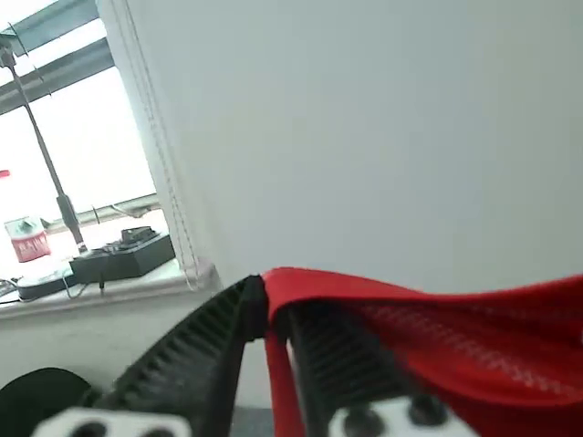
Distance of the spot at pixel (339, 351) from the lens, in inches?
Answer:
3.9 inches.
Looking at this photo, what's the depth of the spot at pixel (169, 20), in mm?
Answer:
557 millimetres.
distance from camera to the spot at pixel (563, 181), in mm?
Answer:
496 millimetres.
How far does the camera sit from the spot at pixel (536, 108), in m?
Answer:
0.481 metres.
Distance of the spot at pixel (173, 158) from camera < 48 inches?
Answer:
Yes.
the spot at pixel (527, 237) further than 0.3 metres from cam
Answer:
Yes.
